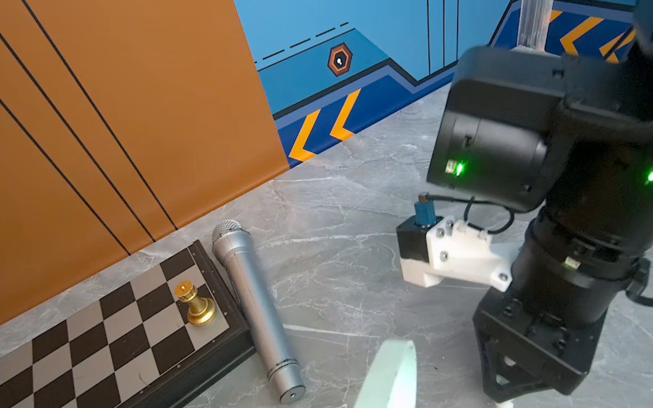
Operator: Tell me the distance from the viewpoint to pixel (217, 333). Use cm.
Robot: Roughly 36.4 centimeters
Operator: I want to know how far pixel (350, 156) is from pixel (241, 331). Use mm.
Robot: Roughly 329 millimeters
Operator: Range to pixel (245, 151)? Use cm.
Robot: Roughly 59.0 centimeters
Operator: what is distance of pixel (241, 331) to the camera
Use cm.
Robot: Roughly 35.8 centimeters
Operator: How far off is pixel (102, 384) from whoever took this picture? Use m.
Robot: Roughly 0.352 meters
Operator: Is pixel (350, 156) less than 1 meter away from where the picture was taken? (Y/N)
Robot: Y
